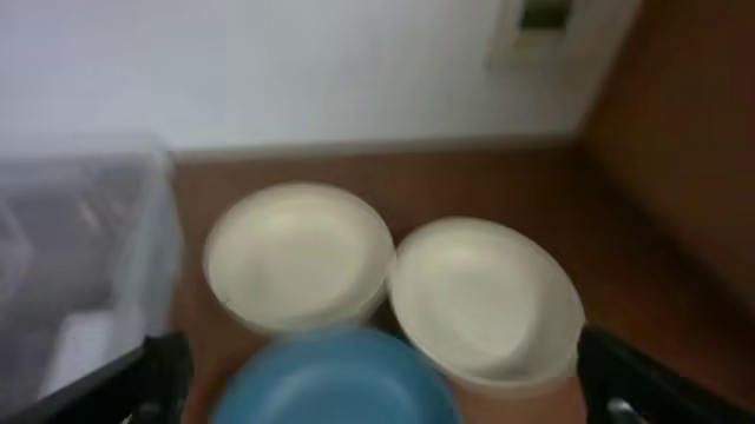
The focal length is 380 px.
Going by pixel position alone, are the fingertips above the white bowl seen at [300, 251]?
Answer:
no
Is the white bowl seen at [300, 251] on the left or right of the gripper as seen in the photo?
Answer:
left
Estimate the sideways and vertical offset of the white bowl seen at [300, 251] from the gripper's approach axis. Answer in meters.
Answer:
0.097 meters to the left; 0.179 meters down
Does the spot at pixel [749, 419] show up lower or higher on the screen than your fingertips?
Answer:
lower
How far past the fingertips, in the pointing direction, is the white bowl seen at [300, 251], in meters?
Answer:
0.351 meters
